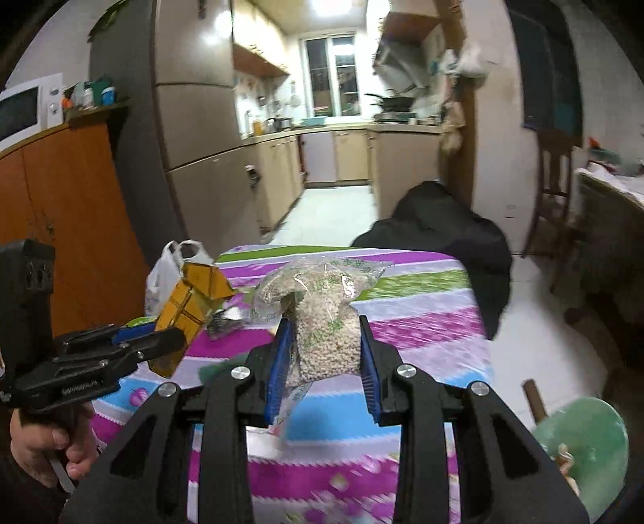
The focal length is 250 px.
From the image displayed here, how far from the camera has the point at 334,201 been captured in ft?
8.510

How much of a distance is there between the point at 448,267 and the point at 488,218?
117.7cm

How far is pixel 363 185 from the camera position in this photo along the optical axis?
303.0 cm

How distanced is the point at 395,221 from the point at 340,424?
127.1 centimetres

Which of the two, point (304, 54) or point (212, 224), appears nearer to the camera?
point (212, 224)

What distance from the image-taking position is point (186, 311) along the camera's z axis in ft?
0.563

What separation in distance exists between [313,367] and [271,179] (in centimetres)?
196.1

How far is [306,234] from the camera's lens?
1.942 metres

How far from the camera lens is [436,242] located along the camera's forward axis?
1032 millimetres

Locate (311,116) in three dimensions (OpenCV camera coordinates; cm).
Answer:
(-18.7, -213.7, 306.3)

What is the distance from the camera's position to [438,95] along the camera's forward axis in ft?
4.753

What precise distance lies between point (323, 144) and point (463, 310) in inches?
116.12

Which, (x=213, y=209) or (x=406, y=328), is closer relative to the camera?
(x=406, y=328)

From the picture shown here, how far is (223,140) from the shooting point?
3.336ft

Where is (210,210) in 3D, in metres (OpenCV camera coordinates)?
(-0.509, -0.248, 0.995)

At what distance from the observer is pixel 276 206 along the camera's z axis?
200.5 centimetres

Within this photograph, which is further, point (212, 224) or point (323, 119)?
point (323, 119)
